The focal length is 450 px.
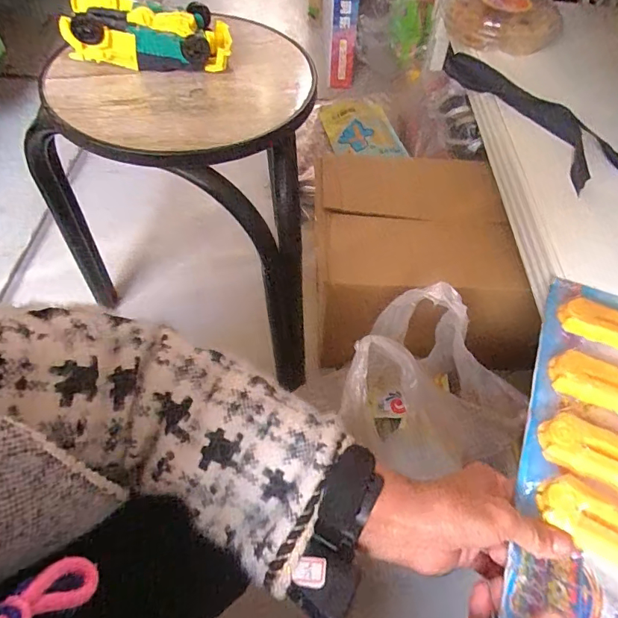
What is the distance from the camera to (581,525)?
1.014 ft

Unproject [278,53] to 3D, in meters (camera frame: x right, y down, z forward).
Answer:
(-0.035, -0.298, 0.500)

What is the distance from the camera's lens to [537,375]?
379 mm

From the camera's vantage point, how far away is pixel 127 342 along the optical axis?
0.31m

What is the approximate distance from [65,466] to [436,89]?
2.718 ft

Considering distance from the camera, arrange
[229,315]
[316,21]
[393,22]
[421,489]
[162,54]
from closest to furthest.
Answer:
[421,489], [162,54], [229,315], [393,22], [316,21]

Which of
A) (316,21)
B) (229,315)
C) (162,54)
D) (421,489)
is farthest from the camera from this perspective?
(316,21)

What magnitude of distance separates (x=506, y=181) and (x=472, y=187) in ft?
0.18

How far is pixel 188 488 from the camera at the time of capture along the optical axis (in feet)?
0.98

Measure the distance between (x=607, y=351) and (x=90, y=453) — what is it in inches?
16.70

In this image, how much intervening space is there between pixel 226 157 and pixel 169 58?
0.14 metres

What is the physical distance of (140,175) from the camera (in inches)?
38.22

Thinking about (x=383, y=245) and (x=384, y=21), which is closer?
(x=383, y=245)

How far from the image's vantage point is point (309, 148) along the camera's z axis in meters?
0.90

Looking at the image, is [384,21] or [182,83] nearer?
[182,83]

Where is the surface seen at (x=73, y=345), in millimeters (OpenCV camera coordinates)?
(-136, 20, 272)

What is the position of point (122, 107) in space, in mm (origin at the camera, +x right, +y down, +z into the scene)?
(-184, -202, 442)

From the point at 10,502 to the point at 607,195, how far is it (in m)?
0.64

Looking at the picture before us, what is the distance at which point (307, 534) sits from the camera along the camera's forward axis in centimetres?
28.5

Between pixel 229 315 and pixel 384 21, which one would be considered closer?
pixel 229 315

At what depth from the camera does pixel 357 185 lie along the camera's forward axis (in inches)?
26.46

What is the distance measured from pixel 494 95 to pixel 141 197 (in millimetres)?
758

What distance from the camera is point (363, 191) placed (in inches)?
25.92
